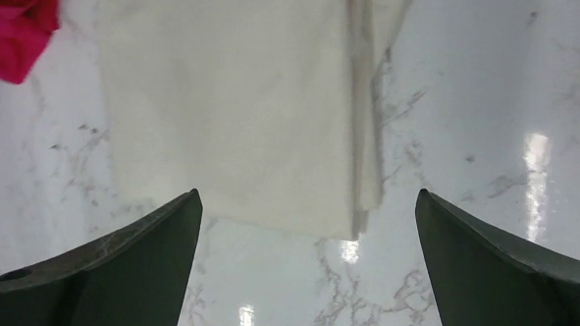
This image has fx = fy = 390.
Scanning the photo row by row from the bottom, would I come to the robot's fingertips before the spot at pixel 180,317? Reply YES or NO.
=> NO.
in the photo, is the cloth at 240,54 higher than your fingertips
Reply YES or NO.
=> YES.
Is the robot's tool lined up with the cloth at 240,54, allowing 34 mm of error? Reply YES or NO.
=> NO.
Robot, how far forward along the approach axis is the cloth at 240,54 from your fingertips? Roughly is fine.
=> About 17 cm.
